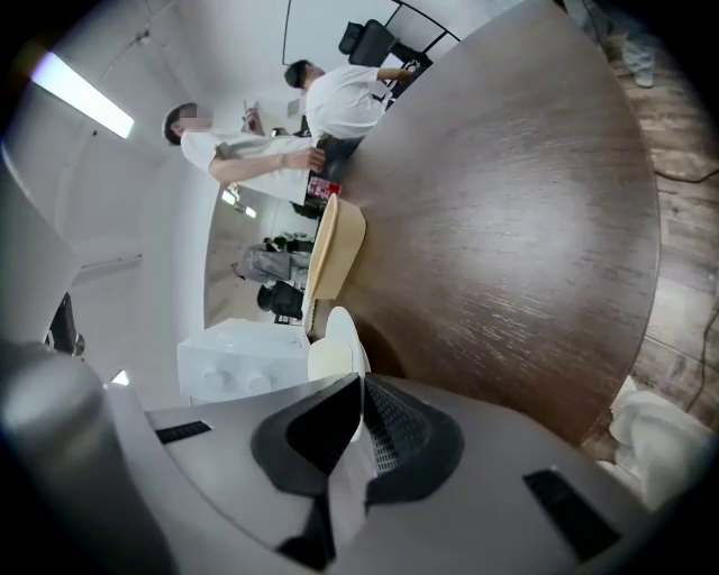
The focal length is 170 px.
Next, the distance between the spot at pixel <456, 422> and the spot at pixel <326, 291>. Report lengths in inches. Just the number. 9.0
Next, the distance between the spot at pixel <362, 374> and the spot at pixel <330, 255>. Report lengths in inches. Just the number. 6.0
Next, the distance between the spot at pixel <355, 261> and the spot at pixel <387, 371>. Report lengths in inches. Just the number. 5.6
Is the spot at pixel <387, 371> more in the foreground than the spot at pixel <411, 396>? No.
Is the spot at pixel <355, 261> at a shallower depth than the spot at pixel <362, 374>? No.
